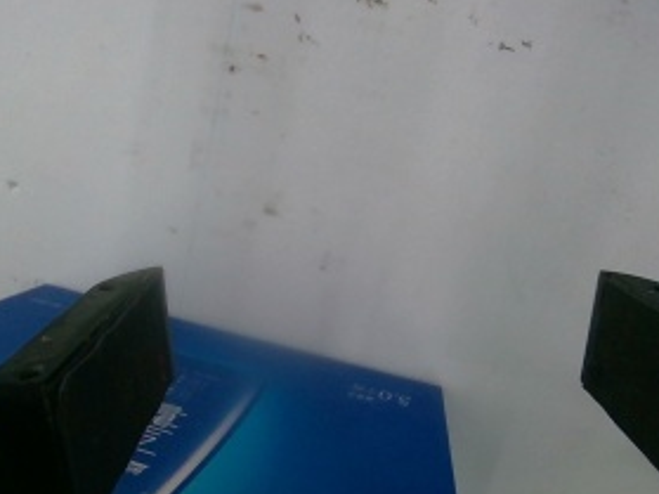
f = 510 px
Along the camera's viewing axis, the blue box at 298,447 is 20.7 cm out.
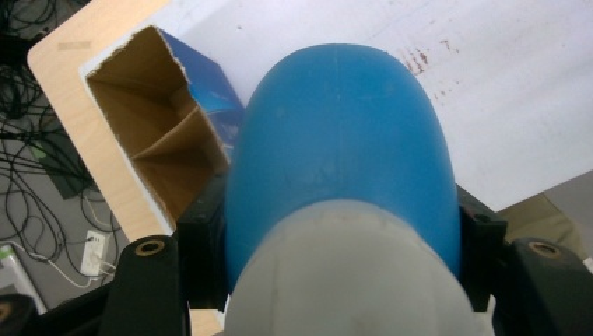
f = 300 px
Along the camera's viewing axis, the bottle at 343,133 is 7.6 cm out.
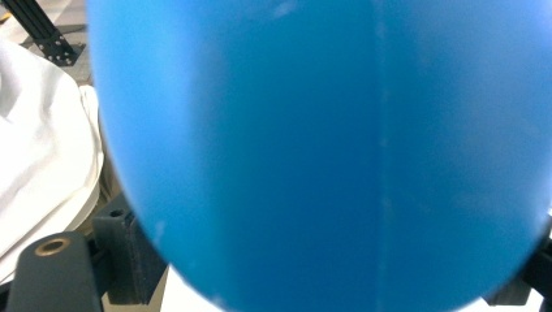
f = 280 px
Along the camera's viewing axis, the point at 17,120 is 26.2 cm out.
